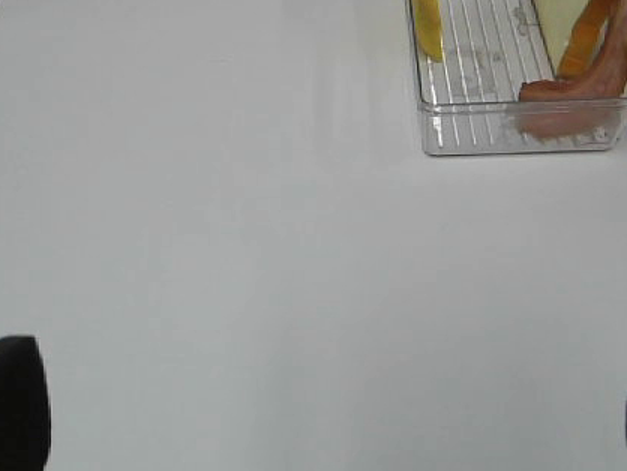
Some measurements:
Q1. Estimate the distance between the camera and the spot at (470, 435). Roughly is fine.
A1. 36 cm.

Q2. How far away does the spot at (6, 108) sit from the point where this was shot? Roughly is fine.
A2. 52 cm.

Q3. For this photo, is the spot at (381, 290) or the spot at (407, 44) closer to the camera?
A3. The spot at (381, 290).

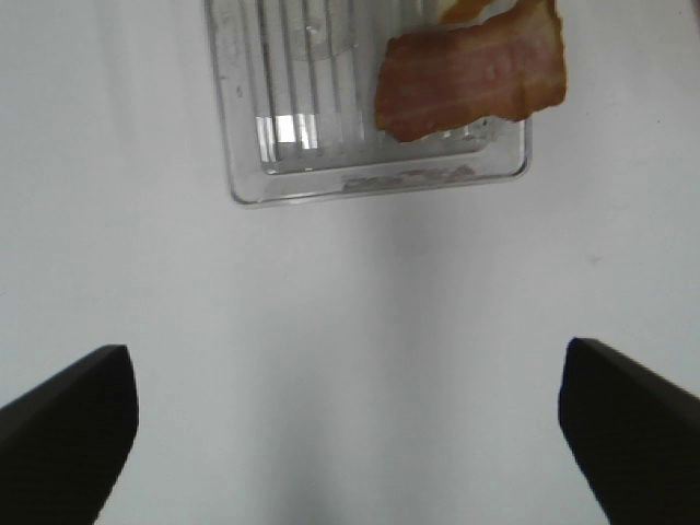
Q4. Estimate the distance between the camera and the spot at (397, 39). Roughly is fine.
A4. 28 cm.

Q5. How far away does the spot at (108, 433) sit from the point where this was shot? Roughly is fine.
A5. 11 cm.

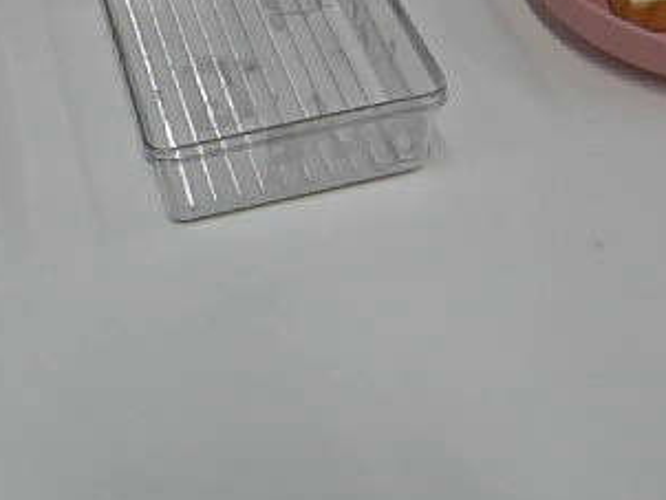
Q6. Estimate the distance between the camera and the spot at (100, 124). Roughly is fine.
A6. 52 cm.

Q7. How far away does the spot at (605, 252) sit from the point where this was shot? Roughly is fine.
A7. 47 cm.

